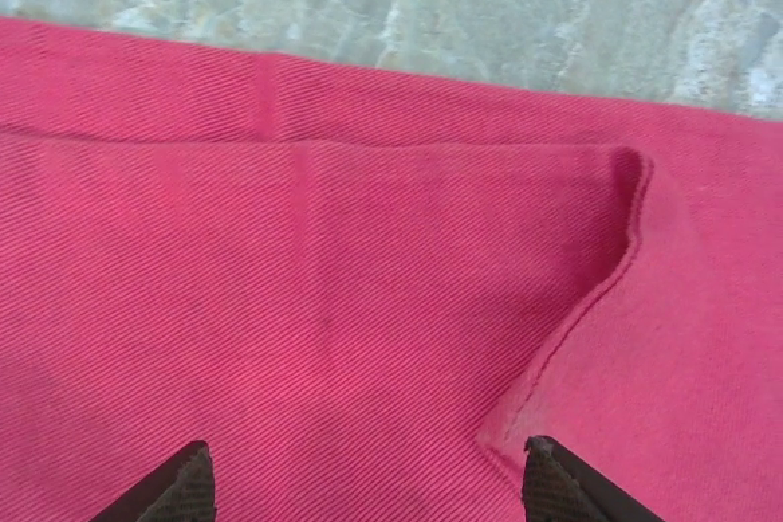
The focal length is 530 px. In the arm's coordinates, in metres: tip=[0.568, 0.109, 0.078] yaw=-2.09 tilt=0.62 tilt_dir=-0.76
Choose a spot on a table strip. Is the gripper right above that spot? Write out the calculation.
Table strip: pixel (394, 6)
Spot straight below the gripper: (331, 422)
Error right in the picture: about 0.022 m
Error up in the picture: about 0.141 m
Picture right, in the arm's axes = (cos(yaw), sin(yaw)) = (cos(-2.09), sin(-2.09)) = (-0.496, -0.868)
Picture up, in the arm's axes = (-sin(yaw), cos(yaw)) = (0.868, -0.496)
Move = error right * picture right + error up * picture up = 0.022 * (-0.496, -0.868) + 0.141 * (0.868, -0.496) = (0.111, -0.089) m
New position = tip + move = (0.568, 0.109) + (0.111, -0.089) = (0.679, 0.020) m
Distance to move = sqrt(0.111^2 + (-0.089)^2) = 0.142 m
Lined up (within 0.02 m)? 0.142 >= 0.02, so no
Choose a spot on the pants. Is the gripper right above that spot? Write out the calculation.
Pants: pixel (260, 287)
Spot straight below the gripper: (331, 422)
Error right in the picture: about -0.021 m
Error up in the picture: about 0.041 m
Picture right, in the arm's axes = (cos(yaw), sin(yaw)) = (cos(-2.09), sin(-2.09)) = (-0.496, -0.868)
Picture up, in the arm's axes = (-sin(yaw), cos(yaw)) = (0.868, -0.496)
Move = error right * picture right + error up * picture up = -0.021 * (-0.496, -0.868) + 0.041 * (0.868, -0.496) = (0.046, -0.002) m
New position = tip + move = (0.568, 0.109) + (0.046, -0.002) = (0.614, 0.107) m
Distance to move = sqrt(0.046^2 + (-0.002)^2) = 0.046 m
Lined up (within 0.02 m)? 0.046 >= 0.02, so no
